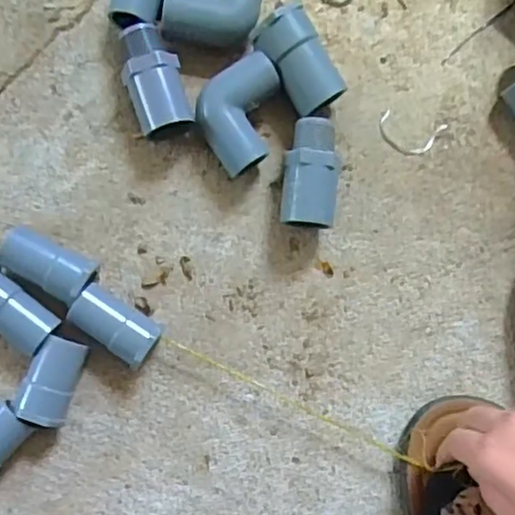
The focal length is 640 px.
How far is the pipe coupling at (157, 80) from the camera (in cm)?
38.6
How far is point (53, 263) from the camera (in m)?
0.37
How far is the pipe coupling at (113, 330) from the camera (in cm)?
38.8
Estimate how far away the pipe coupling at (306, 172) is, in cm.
39.8
